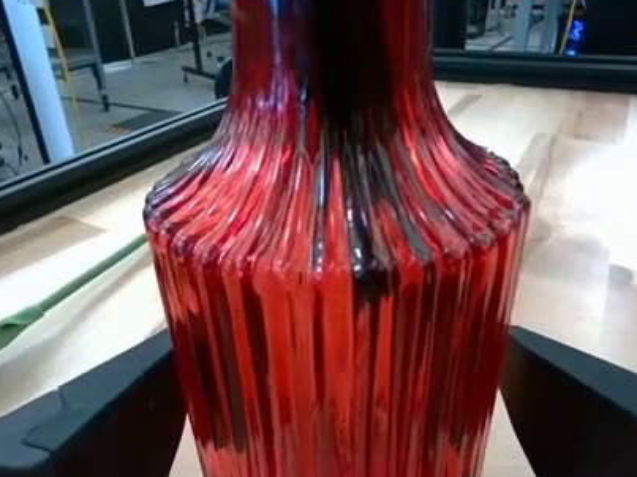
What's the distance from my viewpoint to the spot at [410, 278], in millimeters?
60 millimeters
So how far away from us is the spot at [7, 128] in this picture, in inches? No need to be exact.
124 inches
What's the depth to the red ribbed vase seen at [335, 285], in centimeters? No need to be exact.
6 centimeters
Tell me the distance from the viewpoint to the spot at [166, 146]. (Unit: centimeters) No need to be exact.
36 centimeters
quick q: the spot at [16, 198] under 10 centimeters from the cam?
no
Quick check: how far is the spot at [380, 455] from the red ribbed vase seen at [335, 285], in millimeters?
30 millimeters
